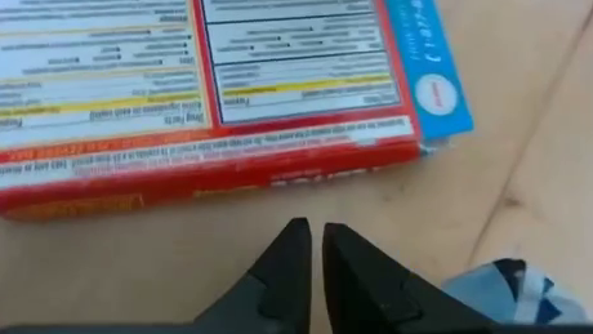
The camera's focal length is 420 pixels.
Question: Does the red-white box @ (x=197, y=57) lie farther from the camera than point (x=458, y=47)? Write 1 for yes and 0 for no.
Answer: 0

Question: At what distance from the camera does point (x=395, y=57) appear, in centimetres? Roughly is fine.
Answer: The distance from the camera to point (x=395, y=57) is 12 cm.

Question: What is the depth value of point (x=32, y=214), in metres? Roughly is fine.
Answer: From the lens, point (x=32, y=214) is about 0.10 m away.

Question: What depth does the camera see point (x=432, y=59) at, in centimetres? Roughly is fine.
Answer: The camera sees point (x=432, y=59) at a depth of 13 cm.

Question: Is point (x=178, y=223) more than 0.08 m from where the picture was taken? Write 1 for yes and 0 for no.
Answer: 1

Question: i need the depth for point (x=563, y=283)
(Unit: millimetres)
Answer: In camera coordinates, point (x=563, y=283) has a depth of 141 mm.

